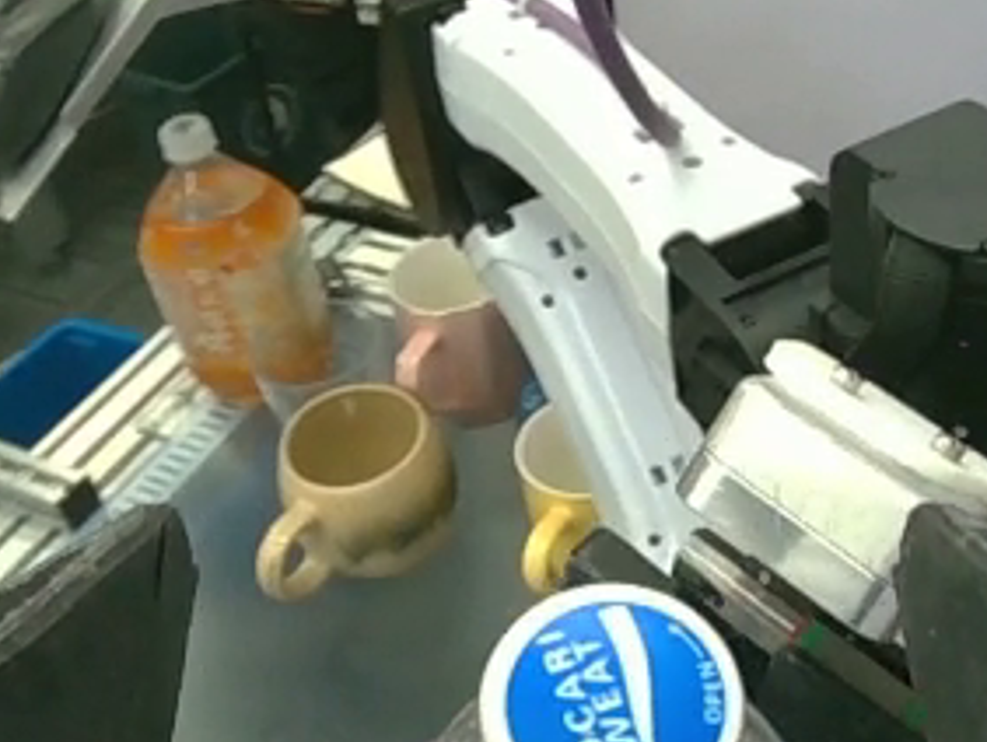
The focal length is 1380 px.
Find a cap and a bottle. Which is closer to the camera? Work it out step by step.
Cap: pixel (610, 691), depth ≈ 15.2 cm
Bottle: pixel (229, 264), depth ≈ 86.3 cm
Depths: 15.2 < 86.3
Answer: cap
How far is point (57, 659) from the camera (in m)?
0.108
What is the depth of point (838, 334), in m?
0.318
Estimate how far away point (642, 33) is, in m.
0.809
